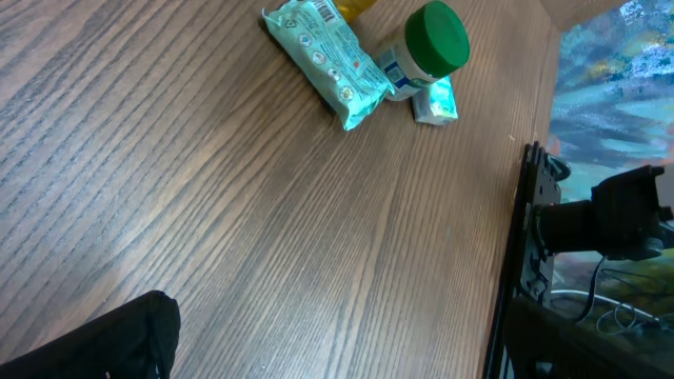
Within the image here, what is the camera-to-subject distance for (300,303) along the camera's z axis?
0.265m

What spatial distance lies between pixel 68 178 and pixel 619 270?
1659mm

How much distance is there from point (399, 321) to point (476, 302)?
12.3cm

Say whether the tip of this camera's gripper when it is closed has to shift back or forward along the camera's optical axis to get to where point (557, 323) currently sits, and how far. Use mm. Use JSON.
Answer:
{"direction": "back", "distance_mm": 20}

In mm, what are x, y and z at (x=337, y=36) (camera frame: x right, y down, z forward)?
(-1, -141, 313)

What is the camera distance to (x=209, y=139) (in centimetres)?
24.9

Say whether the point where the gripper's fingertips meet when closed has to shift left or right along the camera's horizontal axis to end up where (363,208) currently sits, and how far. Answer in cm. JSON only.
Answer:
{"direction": "right", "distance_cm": 2.5}

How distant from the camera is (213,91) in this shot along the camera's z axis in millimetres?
258

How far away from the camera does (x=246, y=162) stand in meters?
0.263

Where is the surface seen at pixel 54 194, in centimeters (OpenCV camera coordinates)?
(-16.0, 0.2, 19.1)

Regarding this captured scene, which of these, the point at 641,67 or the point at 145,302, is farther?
the point at 641,67

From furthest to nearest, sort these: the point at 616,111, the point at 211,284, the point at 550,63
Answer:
the point at 616,111, the point at 550,63, the point at 211,284

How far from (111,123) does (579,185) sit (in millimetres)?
1243

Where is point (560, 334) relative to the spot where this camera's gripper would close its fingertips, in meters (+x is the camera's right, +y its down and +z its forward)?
(0.049, -0.003, -0.023)

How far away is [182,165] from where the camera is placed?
0.770 ft

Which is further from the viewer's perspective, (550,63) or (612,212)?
(550,63)

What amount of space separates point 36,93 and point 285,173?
162 millimetres

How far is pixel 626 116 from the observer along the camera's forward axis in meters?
0.849

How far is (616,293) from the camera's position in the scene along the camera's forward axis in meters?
1.268

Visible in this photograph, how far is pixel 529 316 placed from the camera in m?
0.084

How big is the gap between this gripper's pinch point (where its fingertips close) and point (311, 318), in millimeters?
185

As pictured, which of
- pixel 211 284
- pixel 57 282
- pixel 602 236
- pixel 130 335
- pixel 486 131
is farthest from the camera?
pixel 486 131

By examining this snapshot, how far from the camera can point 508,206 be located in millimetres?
473

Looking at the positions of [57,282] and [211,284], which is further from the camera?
[211,284]

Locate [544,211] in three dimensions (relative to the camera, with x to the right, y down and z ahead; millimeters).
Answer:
(263, 27, 433)

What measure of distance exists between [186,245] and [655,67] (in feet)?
3.274

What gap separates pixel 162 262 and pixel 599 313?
4.305 feet
